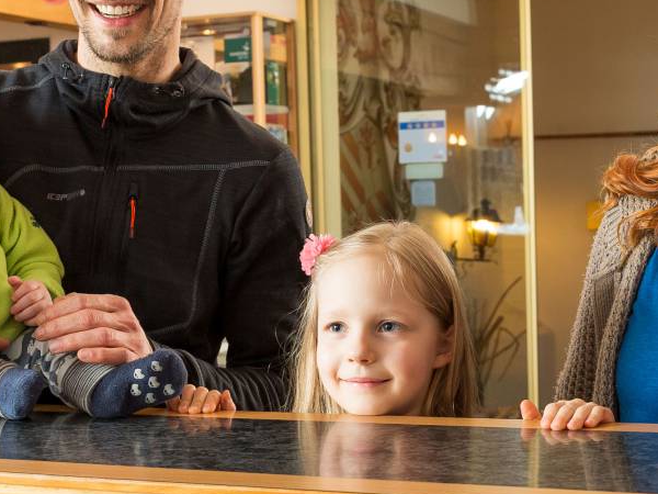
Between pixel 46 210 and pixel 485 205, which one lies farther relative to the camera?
pixel 485 205

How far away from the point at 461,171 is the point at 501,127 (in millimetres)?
265

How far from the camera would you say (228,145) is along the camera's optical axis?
235 cm

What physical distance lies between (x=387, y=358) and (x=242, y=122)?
2.00 feet

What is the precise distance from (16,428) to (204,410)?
0.81 ft

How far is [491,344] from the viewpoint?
6.33 m

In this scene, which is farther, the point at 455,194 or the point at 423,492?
the point at 455,194

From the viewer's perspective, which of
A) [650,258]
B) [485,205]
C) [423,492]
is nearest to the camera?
[423,492]

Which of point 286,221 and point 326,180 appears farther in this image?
point 326,180

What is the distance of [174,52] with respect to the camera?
2.38 meters

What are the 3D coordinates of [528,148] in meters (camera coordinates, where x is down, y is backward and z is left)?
(-0.42, -6.24, -0.85)

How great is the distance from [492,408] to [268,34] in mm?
1927

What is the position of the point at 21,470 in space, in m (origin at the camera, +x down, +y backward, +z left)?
(0.21, -1.35, 0.28)

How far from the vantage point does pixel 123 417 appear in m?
1.82

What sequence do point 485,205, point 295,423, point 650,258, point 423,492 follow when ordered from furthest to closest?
point 485,205, point 650,258, point 295,423, point 423,492

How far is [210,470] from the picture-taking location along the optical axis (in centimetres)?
131

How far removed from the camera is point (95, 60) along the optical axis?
231 centimetres

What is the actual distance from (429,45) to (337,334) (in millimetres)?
4513

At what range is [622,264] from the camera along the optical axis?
6.67 ft

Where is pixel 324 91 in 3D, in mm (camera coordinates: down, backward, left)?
(-695, -6596, 20)

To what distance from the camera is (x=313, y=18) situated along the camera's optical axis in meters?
6.65

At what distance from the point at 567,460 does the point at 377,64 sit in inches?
207

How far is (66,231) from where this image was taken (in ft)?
7.46
